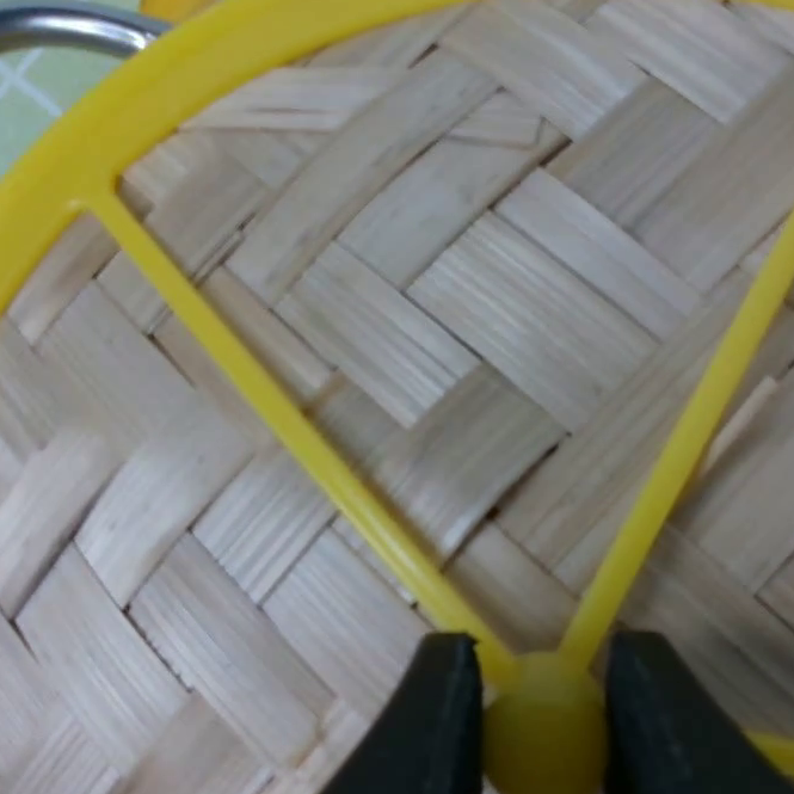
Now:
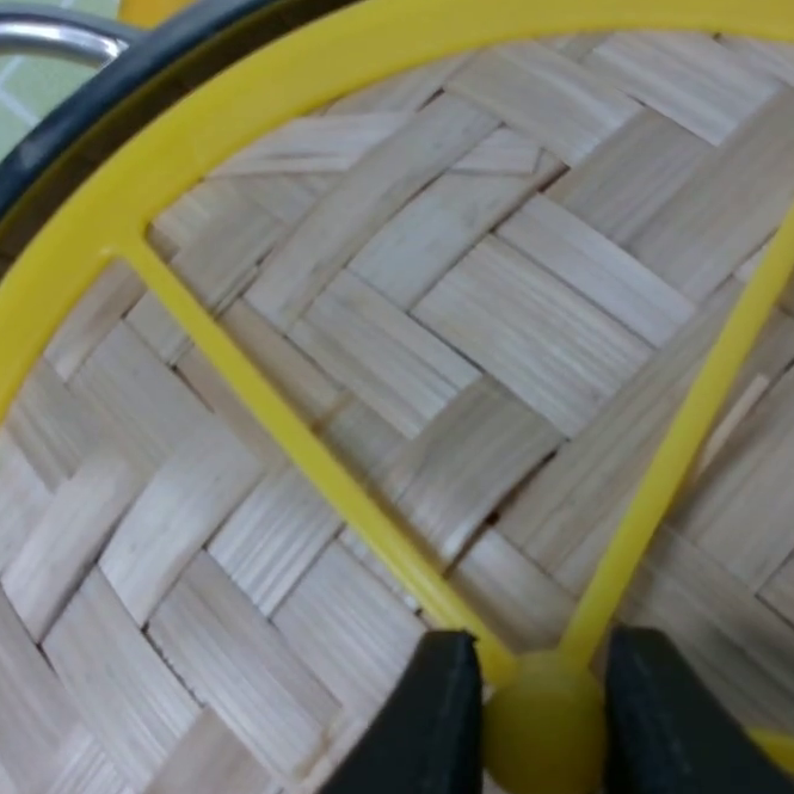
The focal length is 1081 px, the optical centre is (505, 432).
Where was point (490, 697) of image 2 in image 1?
on the gripper
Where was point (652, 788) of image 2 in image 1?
on the gripper
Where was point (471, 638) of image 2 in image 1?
on the gripper
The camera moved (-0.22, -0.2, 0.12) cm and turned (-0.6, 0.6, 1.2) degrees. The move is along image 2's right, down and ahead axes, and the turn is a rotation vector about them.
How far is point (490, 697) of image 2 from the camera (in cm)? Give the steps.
Match in image 1: it moves with the camera, so can't triangulate
Depth by eye ≈ 10.9 cm
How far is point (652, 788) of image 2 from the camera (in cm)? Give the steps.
Match in image 1: it moves with the camera, so can't triangulate
Depth by eye ≈ 9.0 cm
